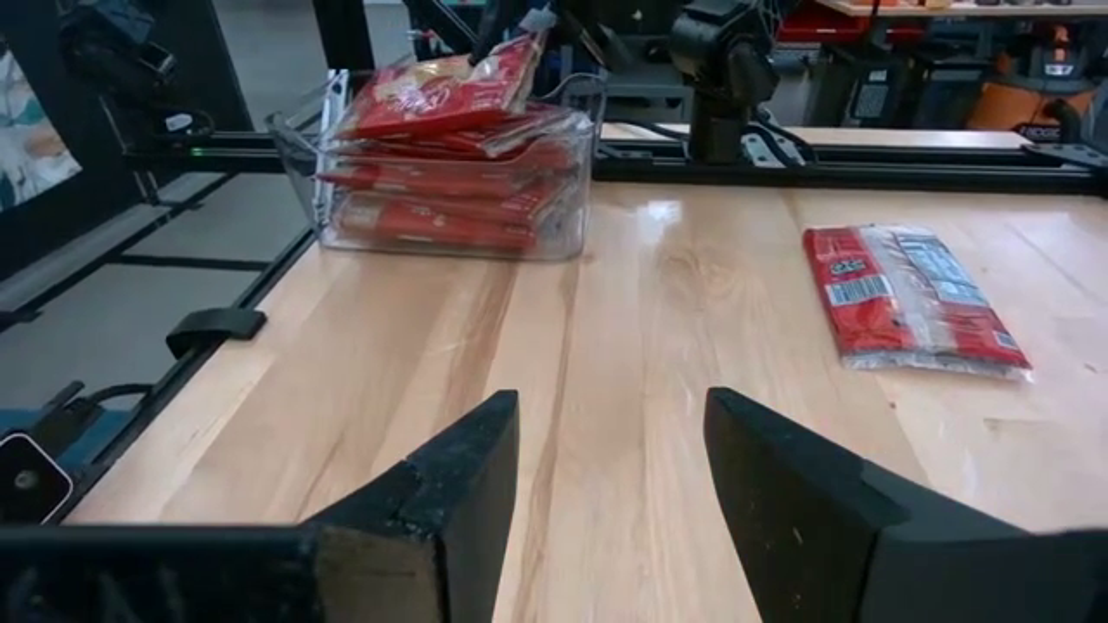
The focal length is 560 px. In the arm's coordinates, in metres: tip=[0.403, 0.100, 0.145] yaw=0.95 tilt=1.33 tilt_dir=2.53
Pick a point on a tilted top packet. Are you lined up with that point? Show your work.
Tilted top packet: at (440, 87)
Where the gripper would land if lowered vertically: below the image
Error right in the image ≈ -0.103 m
Error up in the image ≈ 0.381 m
Image right, in the arm's axes = (cos(yaw), sin(yaw)) = (cos(0.95), sin(0.95)) = (0.582, 0.813)
Image up, in the arm's axes = (-sin(yaw), cos(yaw)) = (-0.813, 0.582)
Move = error right · image right + error up · image up = -0.103 · (0.582, 0.813) + 0.381 · (-0.813, 0.582) = (-0.370, 0.138) m
New position = tip + move = (0.403, 0.100) + (-0.370, 0.138) = (0.033, 0.238) m
Distance to move = √((-0.370)² + 0.138²) = 0.395 m
Lined up (within 0.02 m)? 0.395 ≥ 0.02, so no
